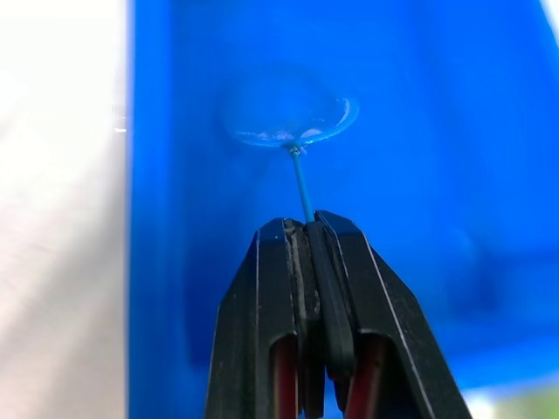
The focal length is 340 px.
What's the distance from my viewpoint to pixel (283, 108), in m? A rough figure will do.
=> Roughly 0.16m
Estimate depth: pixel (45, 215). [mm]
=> Roughly 162mm
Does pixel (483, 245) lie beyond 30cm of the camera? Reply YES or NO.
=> NO
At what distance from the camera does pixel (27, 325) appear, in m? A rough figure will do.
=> Roughly 0.15m
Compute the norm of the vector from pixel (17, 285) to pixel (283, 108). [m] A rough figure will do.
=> Roughly 0.14m
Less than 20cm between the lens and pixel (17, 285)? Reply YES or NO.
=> YES
